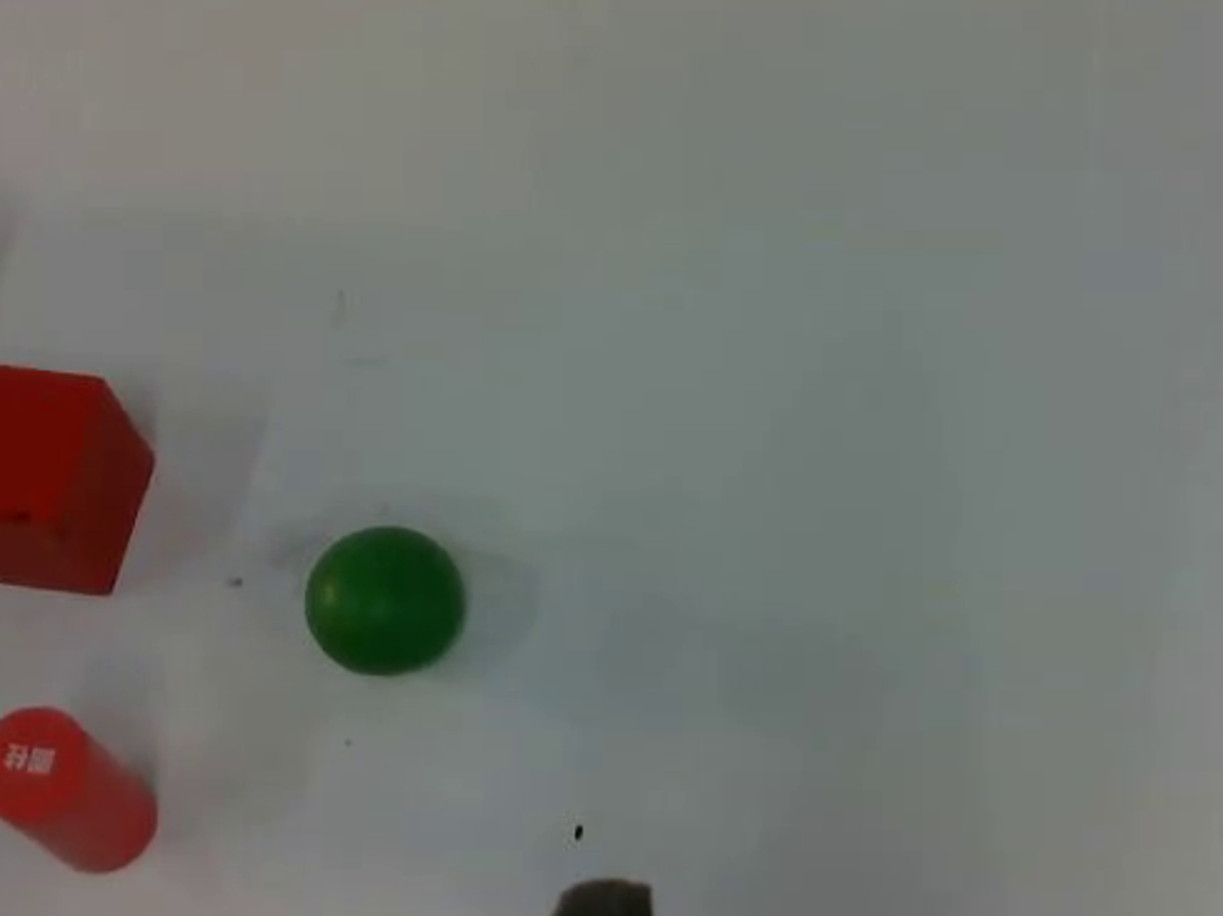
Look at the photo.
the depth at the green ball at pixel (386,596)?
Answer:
418 mm
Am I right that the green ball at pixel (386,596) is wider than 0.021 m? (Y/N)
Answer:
Y
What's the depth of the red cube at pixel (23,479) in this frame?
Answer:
417 mm
